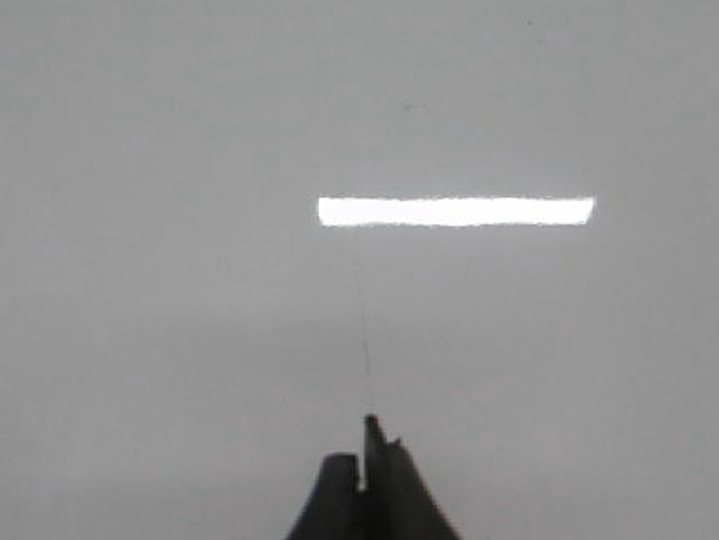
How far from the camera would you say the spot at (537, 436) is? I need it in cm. 31.6 centimeters
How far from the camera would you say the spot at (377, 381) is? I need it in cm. 31.8 centimeters
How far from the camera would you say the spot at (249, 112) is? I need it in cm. 31.7 centimeters
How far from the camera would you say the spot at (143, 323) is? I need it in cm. 32.1 centimeters
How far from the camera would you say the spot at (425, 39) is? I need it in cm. 31.3 centimeters
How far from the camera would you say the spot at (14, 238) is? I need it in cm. 32.3 centimeters
